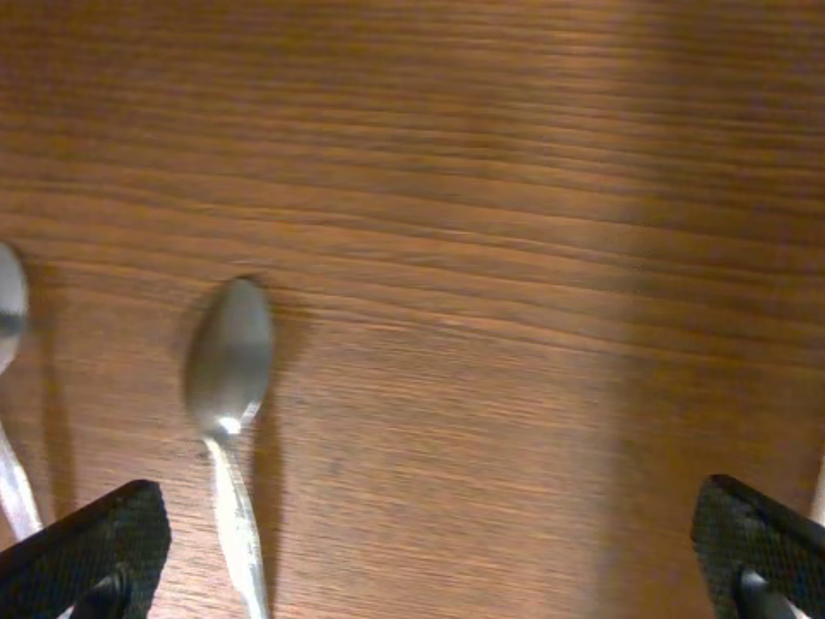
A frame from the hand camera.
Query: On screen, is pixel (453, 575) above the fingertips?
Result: No.
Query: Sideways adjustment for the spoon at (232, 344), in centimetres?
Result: 5.8cm to the left.
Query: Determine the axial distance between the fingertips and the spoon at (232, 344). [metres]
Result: 0.070m.
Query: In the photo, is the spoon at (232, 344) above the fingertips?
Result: Yes.
